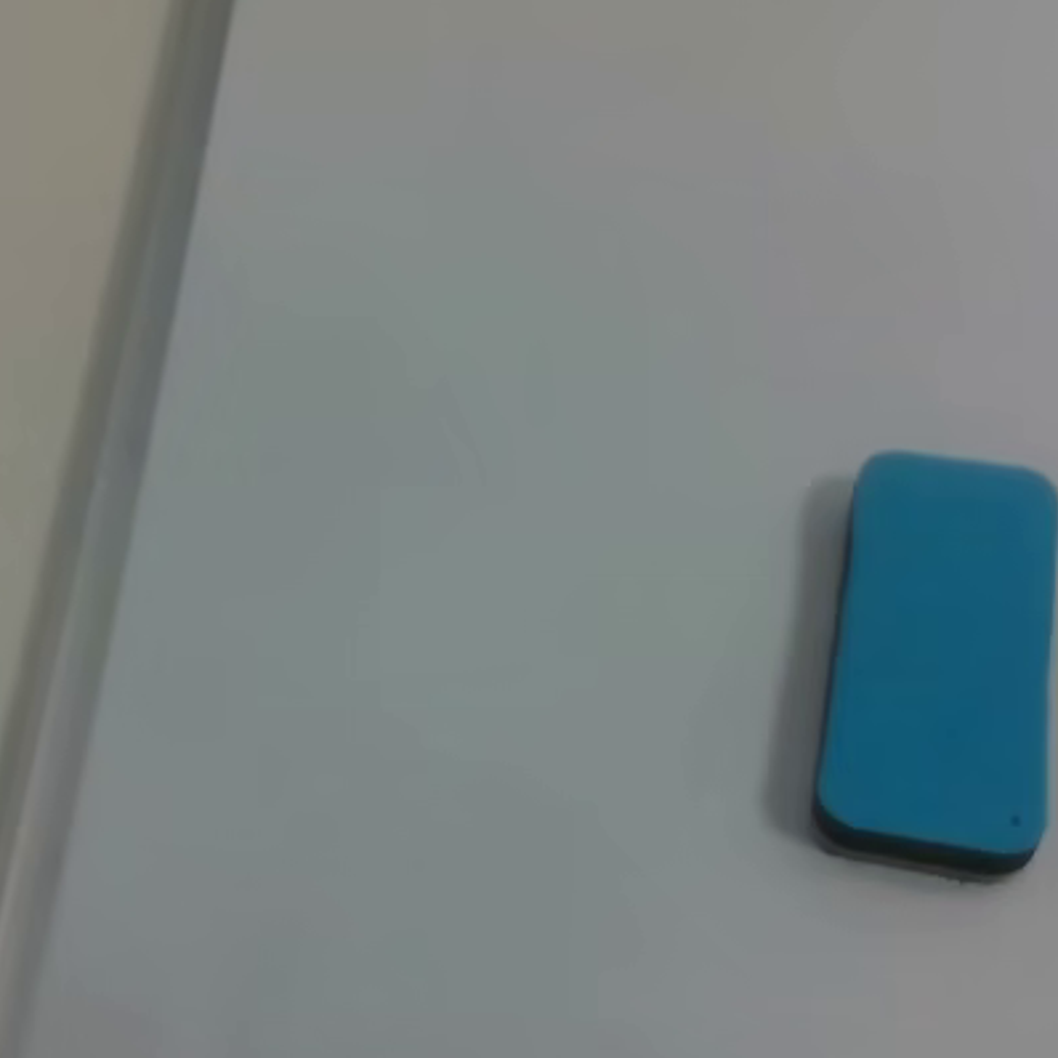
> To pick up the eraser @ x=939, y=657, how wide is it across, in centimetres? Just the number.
5.1
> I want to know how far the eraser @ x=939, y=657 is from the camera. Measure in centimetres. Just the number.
39.6
